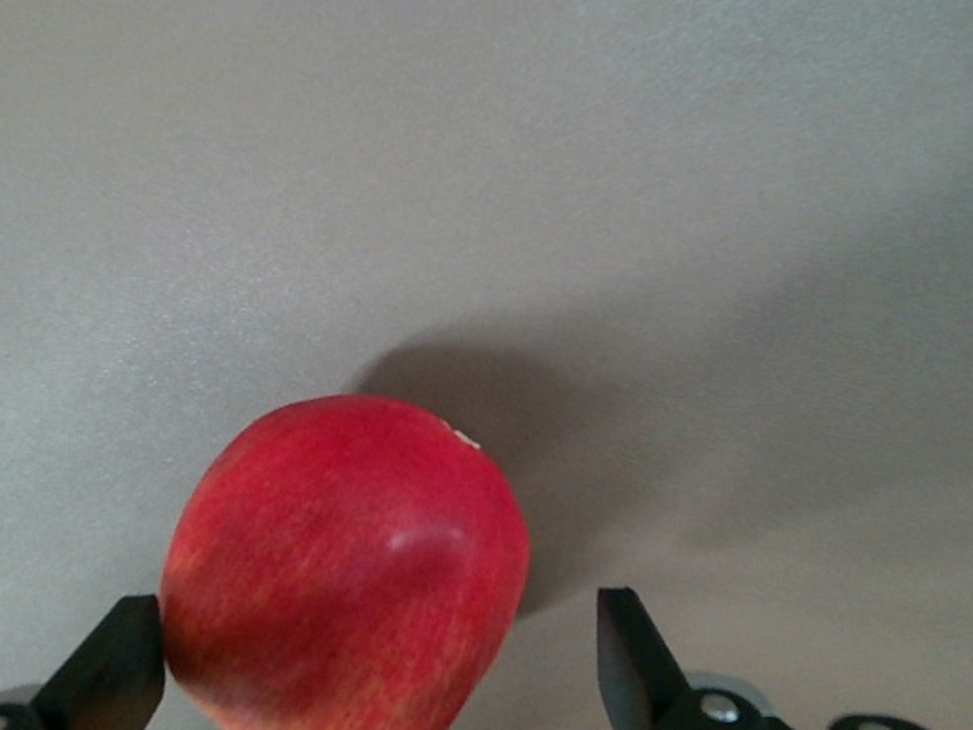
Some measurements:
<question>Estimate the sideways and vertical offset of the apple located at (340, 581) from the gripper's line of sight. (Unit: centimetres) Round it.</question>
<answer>Just 1 centimetre left and 2 centimetres up.</answer>
